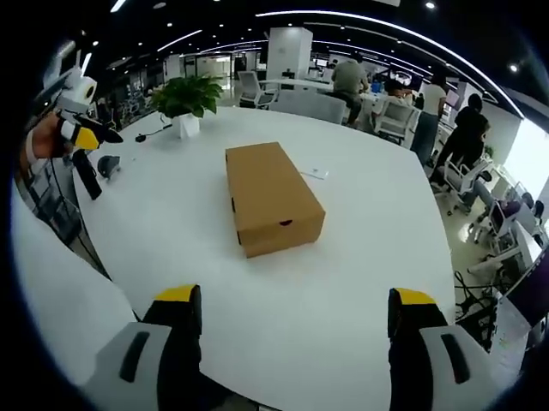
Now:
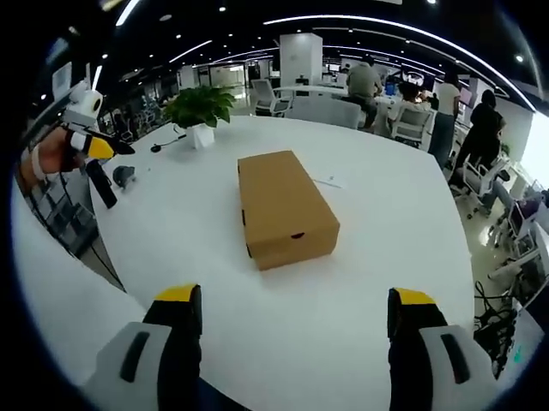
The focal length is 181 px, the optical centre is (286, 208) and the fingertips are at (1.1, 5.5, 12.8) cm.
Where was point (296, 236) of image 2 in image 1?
[285, 223]
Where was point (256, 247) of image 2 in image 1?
[245, 233]
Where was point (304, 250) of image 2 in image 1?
[291, 237]
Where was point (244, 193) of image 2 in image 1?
[232, 182]
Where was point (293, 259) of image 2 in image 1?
[280, 246]
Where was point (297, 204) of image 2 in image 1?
[284, 193]
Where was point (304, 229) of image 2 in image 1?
[292, 216]
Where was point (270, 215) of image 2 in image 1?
[259, 203]
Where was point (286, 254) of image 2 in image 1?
[274, 241]
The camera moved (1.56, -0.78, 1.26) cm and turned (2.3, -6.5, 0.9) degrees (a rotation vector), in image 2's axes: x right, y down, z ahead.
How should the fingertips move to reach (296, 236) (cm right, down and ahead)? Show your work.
Match in image 1: (285, 223)
Lens distortion: too large to triangulate
Estimated depth ≈ 28.6 cm
Right of the camera = (x − centre x) × depth ÷ focal length = (296 − 286) × 28.6 ÷ 181 = 1.6 cm
Down from the camera = (y − centre y) × depth ÷ focal length = (236 − 208) × 28.6 ÷ 181 = 4.4 cm
From the fingertips = (right, down, depth) − fingertips = (1.6, 4.4, 28.6) − (1.1, 5.5, 12.8) = (0.5, -1.1, 15.8) cm
Between the fingers? no
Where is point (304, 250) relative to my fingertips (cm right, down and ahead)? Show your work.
Match in image 1: (291, 237)
Lens distortion: small
With the camera's turn undone = (291, 237) rotated by (-2.3, 6.5, -0.9) degrees = (312, 245)
Parallax in x = 312 − 304 = 8 px, too small to triangulate
Estimated depth ≈ 31.9 cm
Right of the camera ≈ 3.4 cm
Down from the camera ≈ 7.5 cm
From the fingertips = (right, down, depth) − fingertips = (3.4, 7.5, 31.9) − (1.1, 5.5, 12.8) = (2.3, 2.0, 19.1) cm
Between the fingers? no
